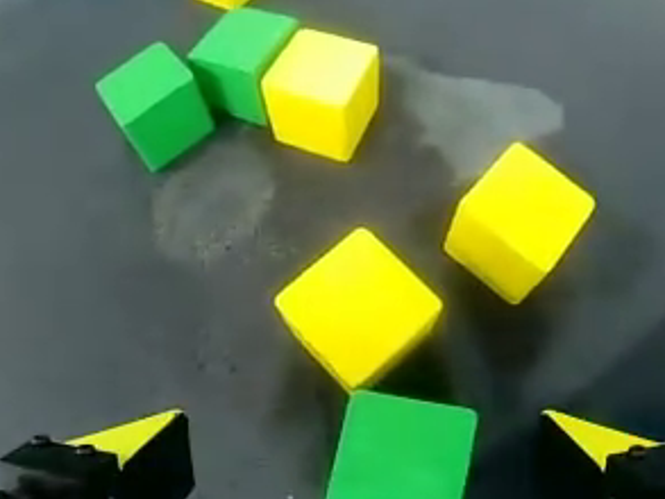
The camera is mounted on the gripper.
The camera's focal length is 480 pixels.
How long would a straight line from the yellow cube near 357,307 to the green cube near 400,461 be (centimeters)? Roughly 3.7 centimeters.
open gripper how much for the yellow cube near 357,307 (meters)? Roughly 0.031 meters.
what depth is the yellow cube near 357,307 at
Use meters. Roughly 0.112 meters.
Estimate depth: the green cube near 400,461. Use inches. Roughly 3.8 inches.
